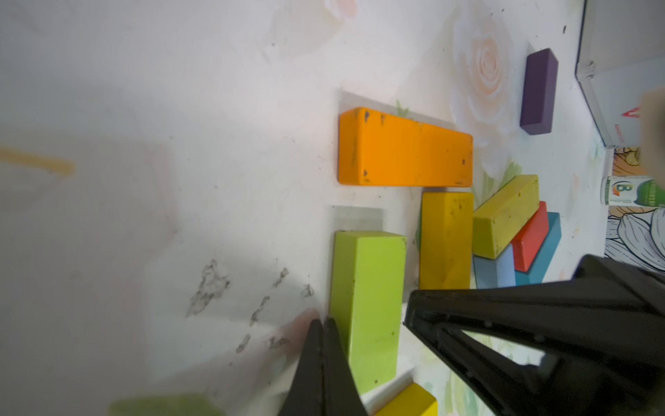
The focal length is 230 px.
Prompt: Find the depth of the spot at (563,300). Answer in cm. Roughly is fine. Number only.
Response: 10

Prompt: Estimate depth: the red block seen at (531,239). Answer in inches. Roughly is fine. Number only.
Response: 8

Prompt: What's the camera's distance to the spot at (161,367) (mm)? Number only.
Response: 68

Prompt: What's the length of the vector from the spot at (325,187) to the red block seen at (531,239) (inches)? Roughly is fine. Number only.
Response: 8

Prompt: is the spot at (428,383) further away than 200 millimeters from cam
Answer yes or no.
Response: No.

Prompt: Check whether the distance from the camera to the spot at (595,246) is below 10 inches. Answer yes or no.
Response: No.

